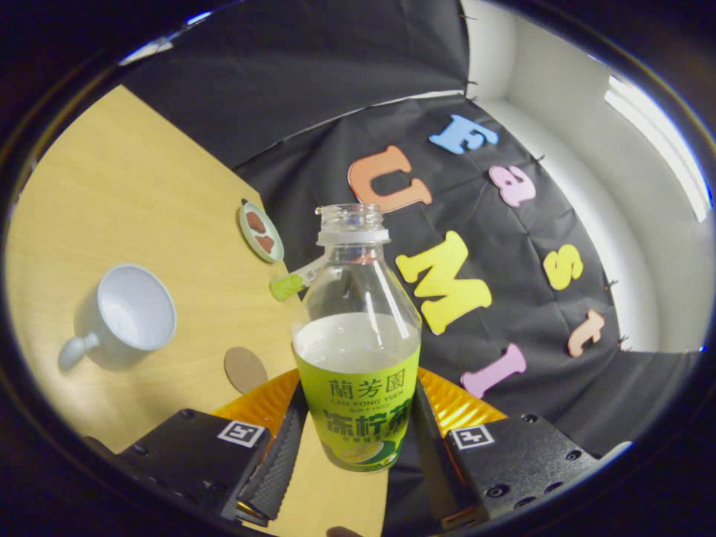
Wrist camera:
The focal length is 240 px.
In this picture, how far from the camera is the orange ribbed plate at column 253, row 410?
8.3 centimeters

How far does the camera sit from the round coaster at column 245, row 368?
25.9 centimeters

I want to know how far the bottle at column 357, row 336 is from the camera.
9.4 centimeters

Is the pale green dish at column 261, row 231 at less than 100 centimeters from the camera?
Yes

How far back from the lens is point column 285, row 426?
7.5 centimeters

